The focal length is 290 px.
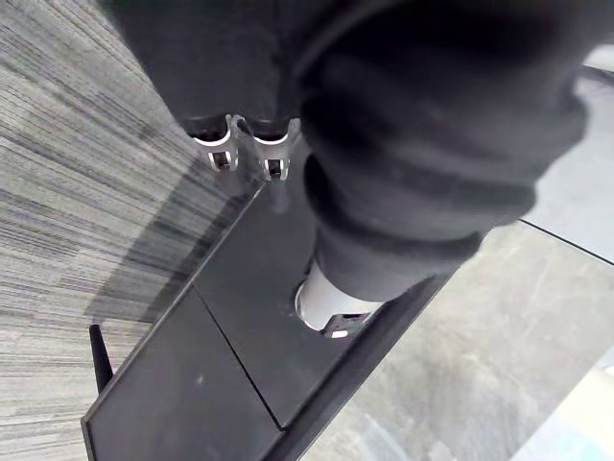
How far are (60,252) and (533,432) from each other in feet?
2.72

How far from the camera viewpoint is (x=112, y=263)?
0.69m

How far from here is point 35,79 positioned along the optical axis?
17.62 inches

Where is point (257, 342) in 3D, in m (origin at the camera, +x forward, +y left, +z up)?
(0.431, 0.088, -0.150)

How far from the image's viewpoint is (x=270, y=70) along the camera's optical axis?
65 mm

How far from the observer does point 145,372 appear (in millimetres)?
533

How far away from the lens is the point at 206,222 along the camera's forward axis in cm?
79.8

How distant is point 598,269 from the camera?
271 millimetres

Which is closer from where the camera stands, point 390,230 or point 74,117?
point 390,230

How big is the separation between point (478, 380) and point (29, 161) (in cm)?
75.0

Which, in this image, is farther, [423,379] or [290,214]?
[290,214]

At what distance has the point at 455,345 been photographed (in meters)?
0.31

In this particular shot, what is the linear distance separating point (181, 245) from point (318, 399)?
1.957ft

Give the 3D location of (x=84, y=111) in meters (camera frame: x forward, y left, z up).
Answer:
(0.511, 0.413, 0.231)

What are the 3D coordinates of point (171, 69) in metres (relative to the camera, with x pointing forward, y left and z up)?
(0.066, 0.033, 0.039)

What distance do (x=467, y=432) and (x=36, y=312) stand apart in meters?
0.85

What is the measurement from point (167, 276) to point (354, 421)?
676 millimetres

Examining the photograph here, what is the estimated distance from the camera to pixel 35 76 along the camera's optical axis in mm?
445

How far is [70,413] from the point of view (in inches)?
33.33

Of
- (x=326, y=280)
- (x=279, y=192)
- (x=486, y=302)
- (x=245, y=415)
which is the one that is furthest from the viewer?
(x=279, y=192)

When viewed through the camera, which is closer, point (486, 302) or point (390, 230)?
point (390, 230)

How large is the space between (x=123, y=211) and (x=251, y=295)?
40.5 cm

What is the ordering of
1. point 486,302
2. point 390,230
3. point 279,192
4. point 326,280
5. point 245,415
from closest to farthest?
point 390,230 → point 326,280 → point 486,302 → point 245,415 → point 279,192
